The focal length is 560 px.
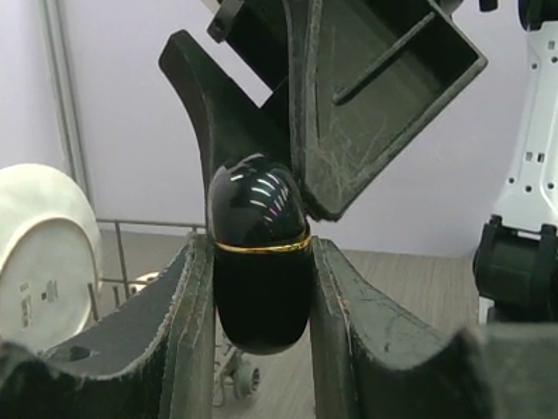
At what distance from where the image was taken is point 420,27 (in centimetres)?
17.2

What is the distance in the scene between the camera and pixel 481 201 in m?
0.822

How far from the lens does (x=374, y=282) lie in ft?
2.471

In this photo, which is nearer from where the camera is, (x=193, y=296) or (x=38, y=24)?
(x=193, y=296)

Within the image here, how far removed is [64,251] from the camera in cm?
48.0

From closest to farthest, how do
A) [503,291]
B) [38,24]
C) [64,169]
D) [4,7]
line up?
[503,291] < [4,7] < [38,24] < [64,169]

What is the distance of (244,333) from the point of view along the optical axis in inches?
5.18

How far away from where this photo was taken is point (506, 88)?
75.9 cm

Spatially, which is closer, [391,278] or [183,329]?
[183,329]

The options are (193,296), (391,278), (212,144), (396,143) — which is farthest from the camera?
(391,278)

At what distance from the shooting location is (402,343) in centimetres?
7.8

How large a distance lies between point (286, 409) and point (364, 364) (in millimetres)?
485

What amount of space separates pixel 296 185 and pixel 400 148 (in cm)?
4.4

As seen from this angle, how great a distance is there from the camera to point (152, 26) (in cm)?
89.6

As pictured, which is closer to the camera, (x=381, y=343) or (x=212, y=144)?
(x=381, y=343)

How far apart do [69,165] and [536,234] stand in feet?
2.714

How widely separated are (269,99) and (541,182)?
13.38 inches

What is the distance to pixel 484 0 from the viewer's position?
0.981 feet

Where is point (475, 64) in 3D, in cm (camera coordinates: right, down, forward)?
(6.2, -4.6, 17.1)

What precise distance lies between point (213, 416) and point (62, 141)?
0.675m

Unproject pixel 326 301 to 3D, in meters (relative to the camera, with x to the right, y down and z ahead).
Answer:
(0.008, 0.016, 0.100)

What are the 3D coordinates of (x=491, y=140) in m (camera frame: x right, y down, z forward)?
(0.304, -0.099, 0.788)

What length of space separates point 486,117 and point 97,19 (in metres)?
0.653
